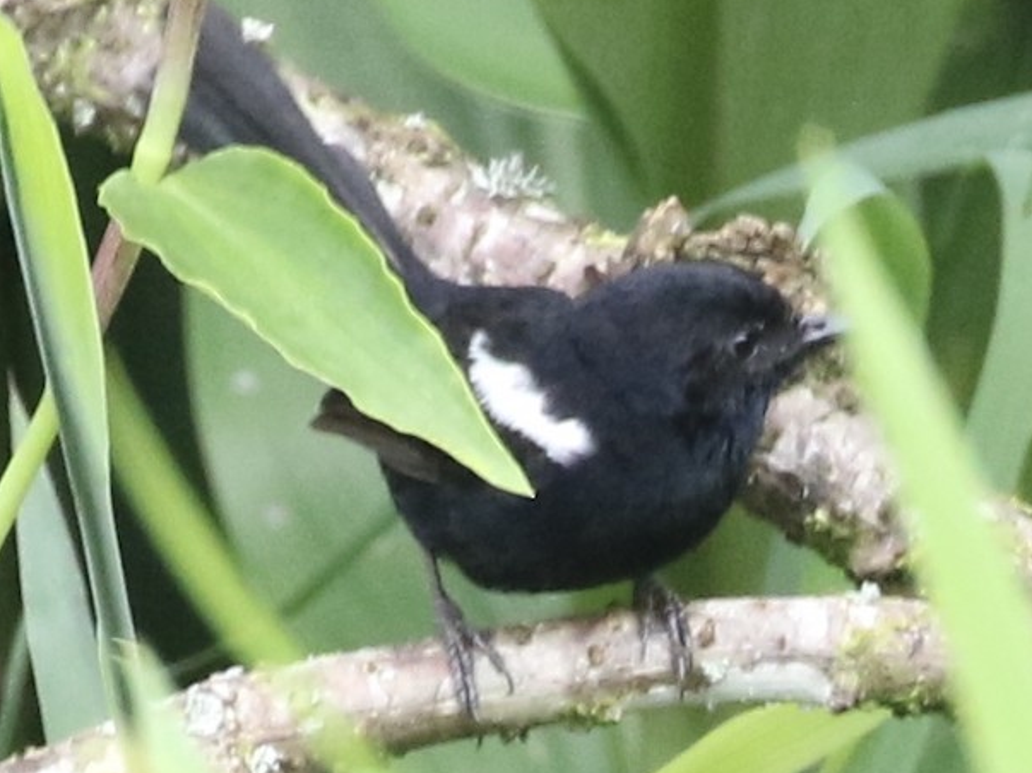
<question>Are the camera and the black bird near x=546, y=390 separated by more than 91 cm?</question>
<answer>No.</answer>
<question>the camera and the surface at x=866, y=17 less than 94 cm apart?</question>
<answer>Yes.</answer>
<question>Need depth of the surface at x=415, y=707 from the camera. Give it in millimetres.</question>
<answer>It's roughly 412 mm from the lens.</answer>
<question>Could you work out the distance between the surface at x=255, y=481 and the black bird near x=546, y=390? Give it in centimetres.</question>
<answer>Around 6.6 cm.</answer>
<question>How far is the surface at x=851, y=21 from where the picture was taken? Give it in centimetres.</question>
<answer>Its depth is about 54.7 cm.</answer>
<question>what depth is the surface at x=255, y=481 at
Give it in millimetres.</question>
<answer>The depth is 548 mm.</answer>
